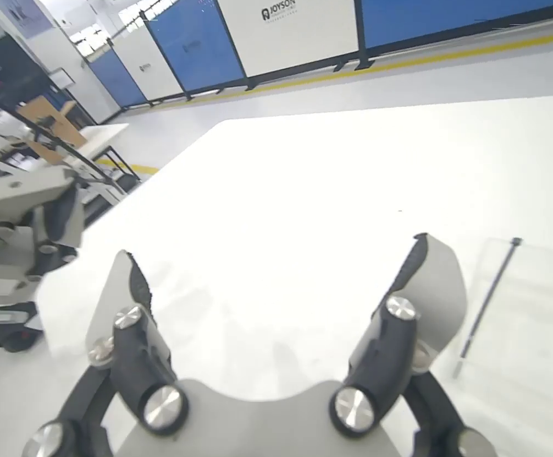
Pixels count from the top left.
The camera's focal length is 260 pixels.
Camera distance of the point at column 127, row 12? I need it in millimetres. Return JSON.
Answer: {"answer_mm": 3959}
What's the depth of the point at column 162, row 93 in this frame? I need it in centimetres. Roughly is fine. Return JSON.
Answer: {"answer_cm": 393}
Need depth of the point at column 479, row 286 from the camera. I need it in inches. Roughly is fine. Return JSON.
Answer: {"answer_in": 8}
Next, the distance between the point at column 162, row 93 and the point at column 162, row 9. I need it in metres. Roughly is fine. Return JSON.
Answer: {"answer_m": 1.20}
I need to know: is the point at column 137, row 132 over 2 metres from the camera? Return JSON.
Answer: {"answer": true}
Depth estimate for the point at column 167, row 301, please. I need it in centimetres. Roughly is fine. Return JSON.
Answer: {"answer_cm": 30}
